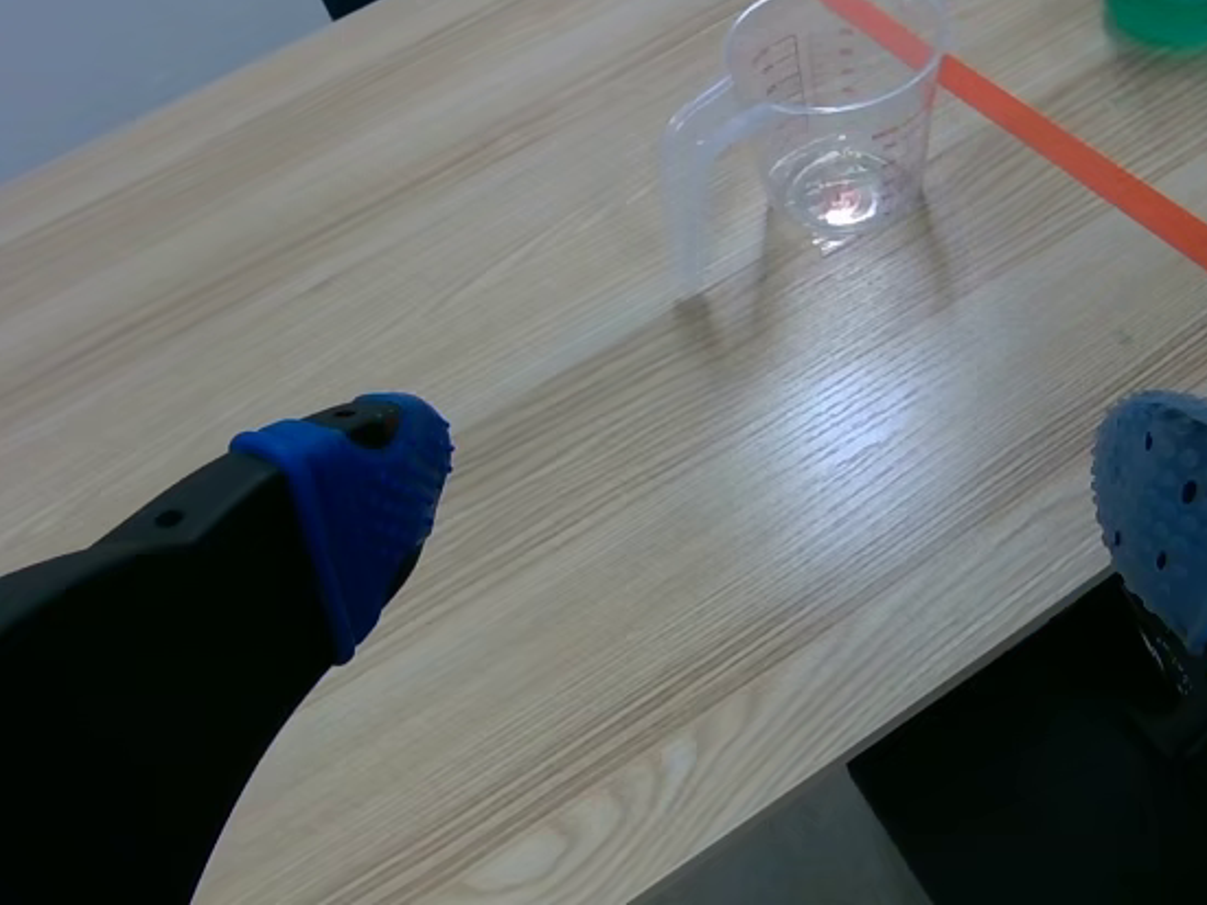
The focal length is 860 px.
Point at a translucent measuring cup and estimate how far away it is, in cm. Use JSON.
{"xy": [831, 110], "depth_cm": 32.5}
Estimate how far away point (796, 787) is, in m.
0.271
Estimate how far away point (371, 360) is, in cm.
41.4
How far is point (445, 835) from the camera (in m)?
0.283
